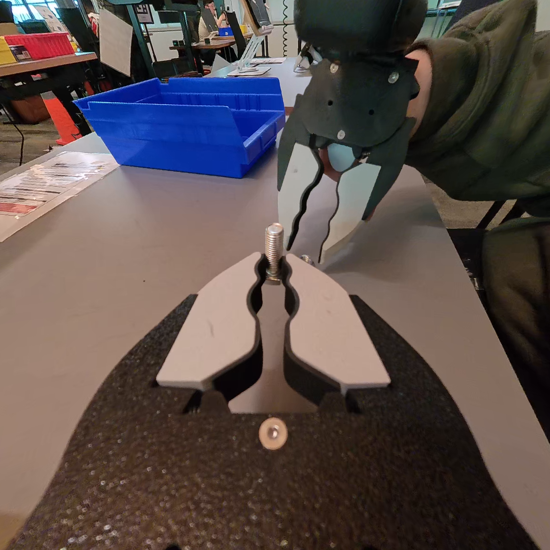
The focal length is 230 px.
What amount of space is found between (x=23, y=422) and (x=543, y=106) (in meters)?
0.46

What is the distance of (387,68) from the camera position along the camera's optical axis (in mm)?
150

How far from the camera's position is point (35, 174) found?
1.431ft

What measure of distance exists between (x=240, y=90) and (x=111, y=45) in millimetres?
3194

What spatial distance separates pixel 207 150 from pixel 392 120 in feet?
0.96

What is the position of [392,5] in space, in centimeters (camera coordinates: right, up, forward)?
(4.2, 9.6, 8.2)

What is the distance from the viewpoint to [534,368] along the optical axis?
20.0 cm

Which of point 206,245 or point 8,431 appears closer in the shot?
point 8,431

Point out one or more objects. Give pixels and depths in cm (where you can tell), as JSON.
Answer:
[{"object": "bolt", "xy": [273, 245], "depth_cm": 12.1}, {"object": "blue bin", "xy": [184, 125], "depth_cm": 33.9}, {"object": "laminated sheet", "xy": [44, 184], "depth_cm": 40.5}, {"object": "green sleeve", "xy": [482, 104], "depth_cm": 18.6}, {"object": "nut", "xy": [306, 259]}]

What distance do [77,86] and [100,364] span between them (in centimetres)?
574.0

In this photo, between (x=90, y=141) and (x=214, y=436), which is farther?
(x=90, y=141)

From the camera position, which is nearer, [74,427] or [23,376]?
[74,427]

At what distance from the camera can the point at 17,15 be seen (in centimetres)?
464.0

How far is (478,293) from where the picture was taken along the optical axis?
0.861ft

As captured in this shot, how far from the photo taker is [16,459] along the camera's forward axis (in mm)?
143

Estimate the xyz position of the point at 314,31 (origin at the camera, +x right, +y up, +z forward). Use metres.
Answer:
(0.016, 0.100, 0.095)

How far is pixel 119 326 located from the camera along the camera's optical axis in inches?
8.06

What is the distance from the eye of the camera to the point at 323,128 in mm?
174
